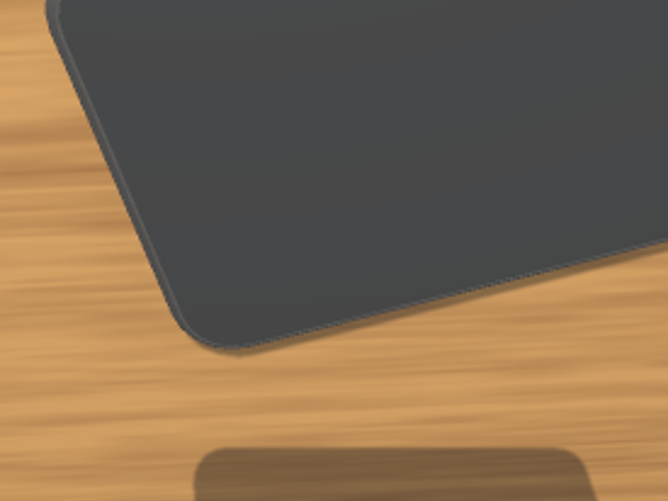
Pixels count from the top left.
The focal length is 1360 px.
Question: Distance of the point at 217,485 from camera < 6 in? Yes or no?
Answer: No.

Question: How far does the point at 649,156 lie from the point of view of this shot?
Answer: About 7.7 in.

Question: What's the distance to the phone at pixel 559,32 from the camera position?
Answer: About 7.2 in.

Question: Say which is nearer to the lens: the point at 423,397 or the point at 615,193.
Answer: The point at 615,193.

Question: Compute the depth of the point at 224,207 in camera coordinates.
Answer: About 7.7 in.

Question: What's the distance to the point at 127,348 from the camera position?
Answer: About 8.6 in.

